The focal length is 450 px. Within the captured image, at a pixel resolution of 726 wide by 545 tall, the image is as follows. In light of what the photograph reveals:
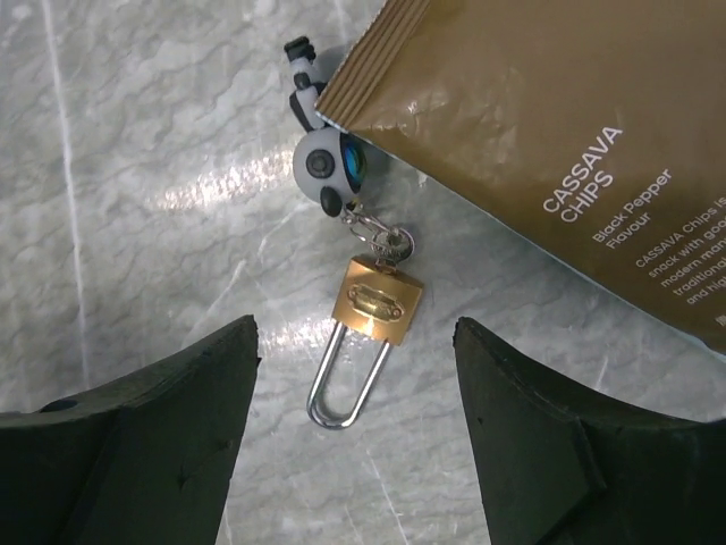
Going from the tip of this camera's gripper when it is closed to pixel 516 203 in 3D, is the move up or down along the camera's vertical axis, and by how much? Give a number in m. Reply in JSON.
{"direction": "up", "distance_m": 0.039}

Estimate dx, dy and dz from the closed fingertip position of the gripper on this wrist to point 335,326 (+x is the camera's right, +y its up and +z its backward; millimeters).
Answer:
(-10, -5, -39)

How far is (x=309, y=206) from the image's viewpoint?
17.8cm

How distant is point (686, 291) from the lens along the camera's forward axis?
13.3cm

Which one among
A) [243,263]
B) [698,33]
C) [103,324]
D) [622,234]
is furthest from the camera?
[103,324]

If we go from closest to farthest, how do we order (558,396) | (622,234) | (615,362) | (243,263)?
1. (558,396)
2. (622,234)
3. (615,362)
4. (243,263)

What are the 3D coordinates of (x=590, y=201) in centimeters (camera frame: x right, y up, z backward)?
(6.4, 2.0, -12.9)

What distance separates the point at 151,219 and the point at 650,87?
188mm

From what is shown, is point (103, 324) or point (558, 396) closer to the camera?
point (558, 396)

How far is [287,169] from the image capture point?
6.90 inches

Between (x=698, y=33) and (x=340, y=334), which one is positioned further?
(x=340, y=334)

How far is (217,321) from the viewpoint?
0.658ft

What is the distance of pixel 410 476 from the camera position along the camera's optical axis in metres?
0.202

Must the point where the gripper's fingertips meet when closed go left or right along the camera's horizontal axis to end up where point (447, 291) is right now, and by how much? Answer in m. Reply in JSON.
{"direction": "right", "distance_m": 0.035}

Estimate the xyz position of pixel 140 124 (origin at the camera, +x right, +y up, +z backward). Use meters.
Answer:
(-0.095, 0.060, -0.182)

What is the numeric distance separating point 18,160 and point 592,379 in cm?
26.4

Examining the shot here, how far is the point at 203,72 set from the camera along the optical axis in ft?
0.562

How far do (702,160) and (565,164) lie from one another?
3.4cm

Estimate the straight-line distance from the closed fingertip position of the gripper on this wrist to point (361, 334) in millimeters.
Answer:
40

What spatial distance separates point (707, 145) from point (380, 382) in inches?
5.50

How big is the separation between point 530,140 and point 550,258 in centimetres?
5.3

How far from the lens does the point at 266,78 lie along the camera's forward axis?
0.550 feet

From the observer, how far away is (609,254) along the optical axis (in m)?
0.137

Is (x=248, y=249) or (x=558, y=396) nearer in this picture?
(x=558, y=396)

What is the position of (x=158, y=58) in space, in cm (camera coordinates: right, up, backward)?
(-8.4, 8.3, -17.4)

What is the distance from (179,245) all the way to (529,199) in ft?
0.474

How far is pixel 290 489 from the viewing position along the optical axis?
0.218 meters
